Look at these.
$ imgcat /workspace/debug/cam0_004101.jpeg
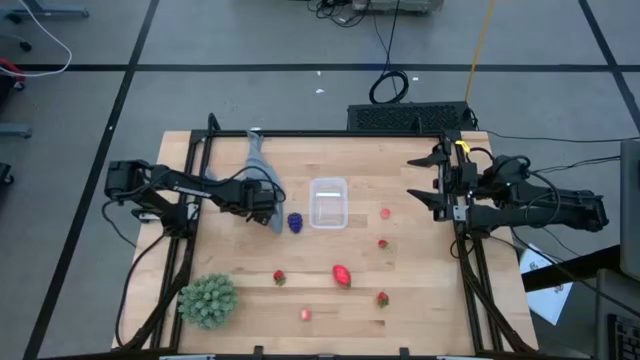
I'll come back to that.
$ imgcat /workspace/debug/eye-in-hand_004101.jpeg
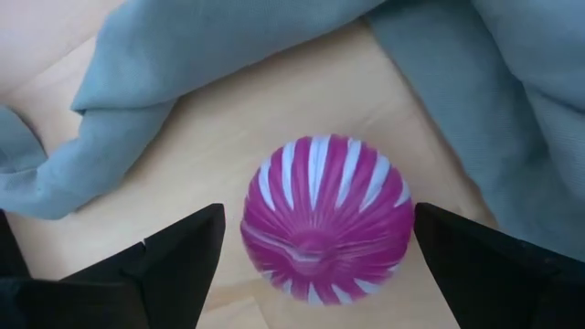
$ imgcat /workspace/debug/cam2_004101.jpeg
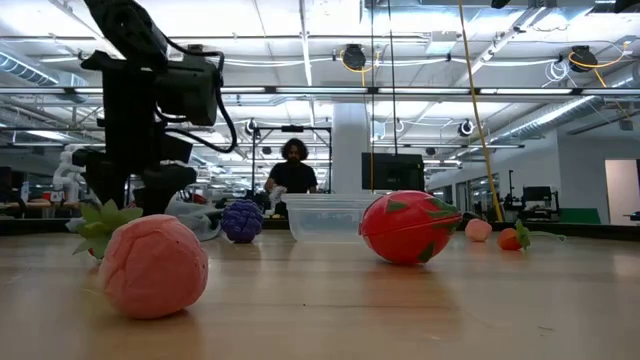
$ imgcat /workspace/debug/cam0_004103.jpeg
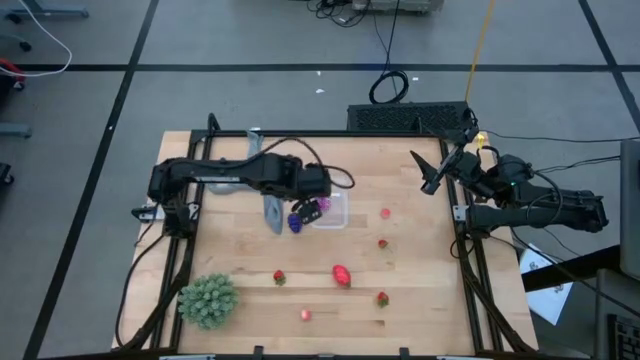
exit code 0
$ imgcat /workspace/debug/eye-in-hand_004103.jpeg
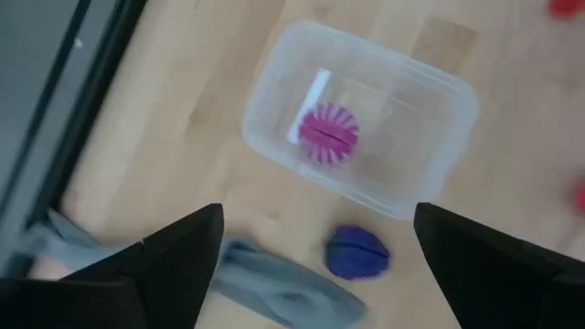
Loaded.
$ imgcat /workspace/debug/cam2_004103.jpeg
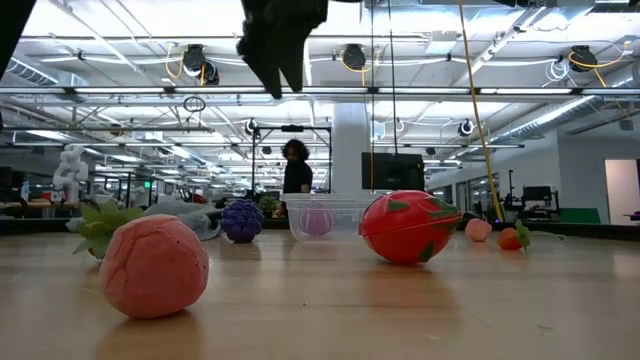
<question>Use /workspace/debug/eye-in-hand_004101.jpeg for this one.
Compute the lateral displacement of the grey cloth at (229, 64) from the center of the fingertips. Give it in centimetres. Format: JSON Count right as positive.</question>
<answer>{"right_cm": -3.3}</answer>
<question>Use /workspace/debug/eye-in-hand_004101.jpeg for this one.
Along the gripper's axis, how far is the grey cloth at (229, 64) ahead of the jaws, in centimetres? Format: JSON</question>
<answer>{"result_cm": 1.3}</answer>
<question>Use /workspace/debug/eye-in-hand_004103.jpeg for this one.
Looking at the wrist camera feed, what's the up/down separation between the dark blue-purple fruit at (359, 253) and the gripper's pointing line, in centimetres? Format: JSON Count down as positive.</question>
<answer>{"down_cm": 9.8}</answer>
